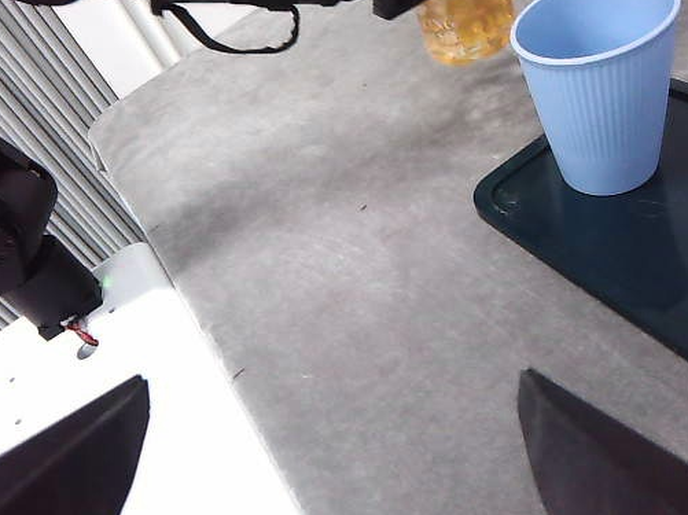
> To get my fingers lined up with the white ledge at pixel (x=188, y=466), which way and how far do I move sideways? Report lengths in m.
Left 0.086 m.
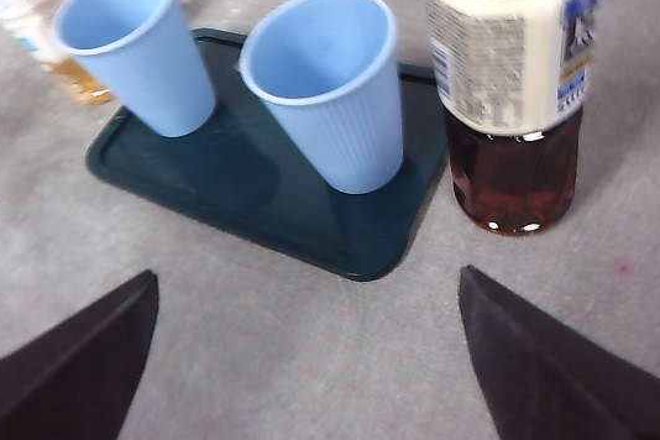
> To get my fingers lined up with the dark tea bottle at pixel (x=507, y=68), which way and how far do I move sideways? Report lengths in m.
Right 0.074 m.
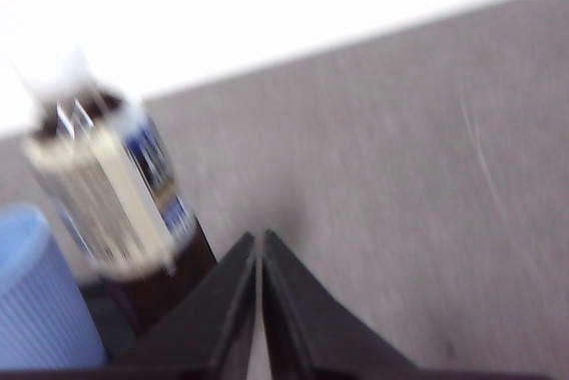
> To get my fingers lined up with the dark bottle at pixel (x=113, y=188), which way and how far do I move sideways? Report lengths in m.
Left 0.068 m.
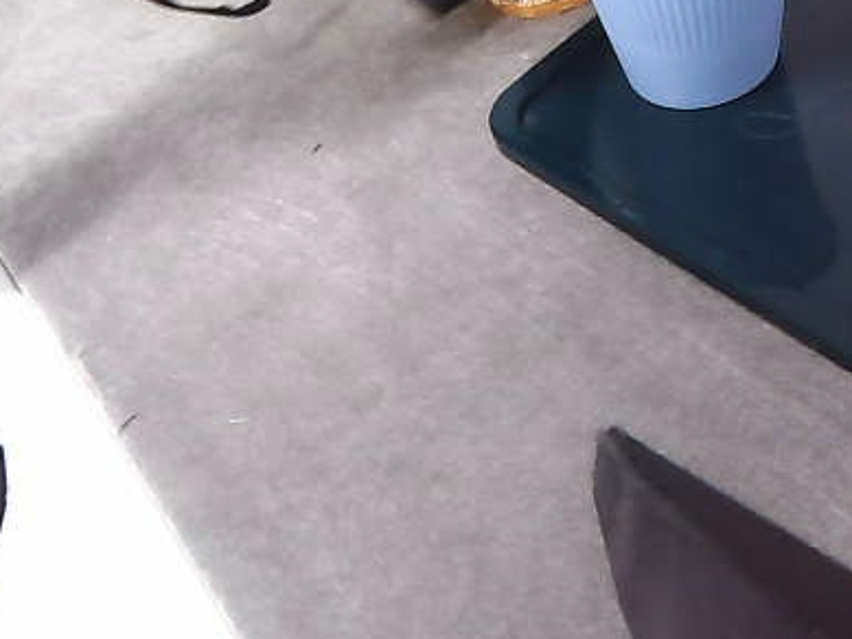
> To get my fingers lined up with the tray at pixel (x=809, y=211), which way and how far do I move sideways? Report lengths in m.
Right 0.166 m.
